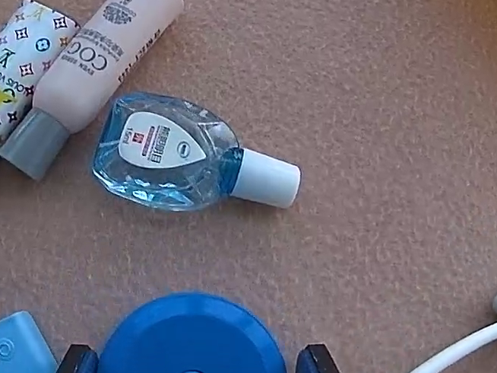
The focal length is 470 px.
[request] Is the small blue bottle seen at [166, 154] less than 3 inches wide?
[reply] yes
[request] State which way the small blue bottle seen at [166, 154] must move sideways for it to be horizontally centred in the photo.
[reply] right
